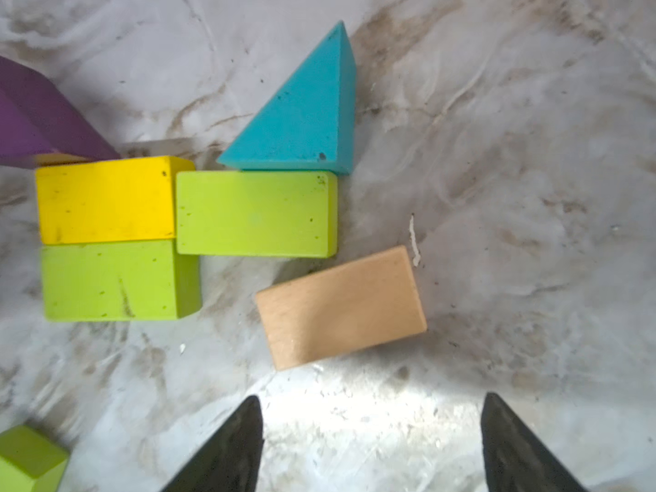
Homework: in the wrist camera image, how far above or below the gripper axis is the magenta block near x=20, y=126?
a. 7.2 cm up b. 7.2 cm down
a
how far left right up down to get on the tan block near x=350, y=308
Report lengths in cm.
0.9 cm left and 1.6 cm up.
How far ahead of your fingertips is the magenta block near x=20, y=126, counting only the way the gripper faces?
a. 2.1 cm b. 3.2 cm c. 1.4 cm d. 4.8 cm
d
In 3D, how far are the fingertips from the lime green block near x=106, y=281?
a. 23.0 cm b. 16.2 cm c. 11.5 cm
c
What's the left/right, up/down, in/out move that gets the jaws onto the teal triangle?
a. 2.4 cm right, 7.1 cm down and 3.7 cm forward b. 2.4 cm right, 7.1 cm up and 3.7 cm forward c. 2.4 cm left, 7.1 cm up and 3.7 cm forward d. 2.4 cm left, 7.1 cm down and 3.7 cm forward
c
How far ahead along the tool axis is the tan block near x=350, y=308 from the TCP?
a. 5.1 cm b. 2.7 cm
b
right shift needed to reach the magenta block near x=20, y=126?
a. Yes b. No
b
